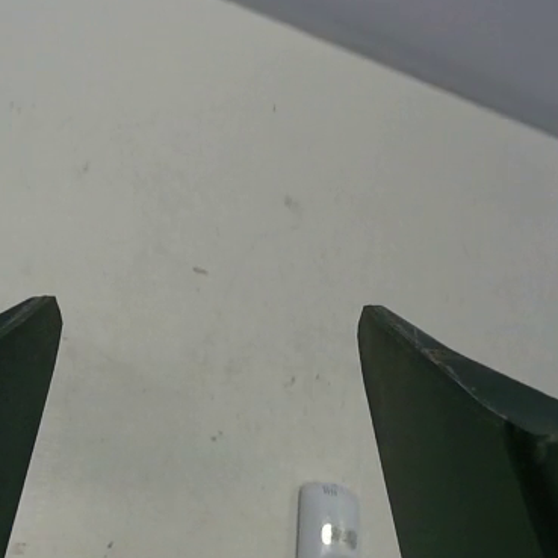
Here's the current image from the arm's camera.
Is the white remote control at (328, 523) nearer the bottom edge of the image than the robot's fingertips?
Yes.
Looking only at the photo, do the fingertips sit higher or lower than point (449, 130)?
In the photo, the fingertips appear lower than point (449, 130).
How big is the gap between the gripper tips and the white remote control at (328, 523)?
33.9 cm, roughly.
